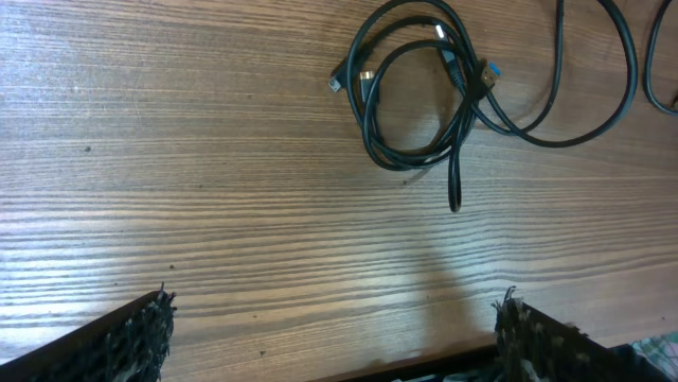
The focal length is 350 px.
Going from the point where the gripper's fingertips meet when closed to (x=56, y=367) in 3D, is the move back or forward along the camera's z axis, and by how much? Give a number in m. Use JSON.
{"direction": "back", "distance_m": 0.038}

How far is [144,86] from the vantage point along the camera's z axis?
24.0 centimetres

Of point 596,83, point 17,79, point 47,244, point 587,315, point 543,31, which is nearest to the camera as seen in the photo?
point 17,79

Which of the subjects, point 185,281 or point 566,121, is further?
point 566,121

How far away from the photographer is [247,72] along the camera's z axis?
0.847ft

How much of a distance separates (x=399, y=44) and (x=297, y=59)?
0.293 feet

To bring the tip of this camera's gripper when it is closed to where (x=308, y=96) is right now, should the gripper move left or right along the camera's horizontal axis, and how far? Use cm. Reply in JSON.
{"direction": "left", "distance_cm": 2.4}

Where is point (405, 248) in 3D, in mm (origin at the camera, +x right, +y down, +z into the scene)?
(67, 59, 355)

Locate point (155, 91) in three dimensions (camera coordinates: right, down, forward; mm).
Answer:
(-132, -71, 243)

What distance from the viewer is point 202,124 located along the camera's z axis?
0.851 feet

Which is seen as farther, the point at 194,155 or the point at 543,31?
the point at 543,31

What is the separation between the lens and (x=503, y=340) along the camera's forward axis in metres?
0.094

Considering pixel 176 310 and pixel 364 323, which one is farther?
pixel 364 323

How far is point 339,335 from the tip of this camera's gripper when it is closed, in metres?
0.293

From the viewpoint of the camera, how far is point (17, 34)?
0.211 metres

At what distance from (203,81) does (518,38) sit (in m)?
0.285

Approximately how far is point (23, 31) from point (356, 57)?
0.221m

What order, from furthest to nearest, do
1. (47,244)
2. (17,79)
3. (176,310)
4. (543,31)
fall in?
(543,31)
(176,310)
(47,244)
(17,79)

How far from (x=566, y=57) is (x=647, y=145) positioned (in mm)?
189

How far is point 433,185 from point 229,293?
21.9 cm

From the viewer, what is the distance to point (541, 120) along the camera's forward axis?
353mm

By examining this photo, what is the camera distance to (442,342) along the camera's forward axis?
1.364ft

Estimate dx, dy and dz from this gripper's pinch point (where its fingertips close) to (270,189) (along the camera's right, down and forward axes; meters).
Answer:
(-0.058, -0.036, 0.196)

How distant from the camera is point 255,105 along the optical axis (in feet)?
0.876

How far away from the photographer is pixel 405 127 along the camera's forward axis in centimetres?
31.3

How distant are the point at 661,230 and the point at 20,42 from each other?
730 millimetres

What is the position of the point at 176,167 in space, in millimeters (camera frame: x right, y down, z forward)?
(-125, -19, 263)
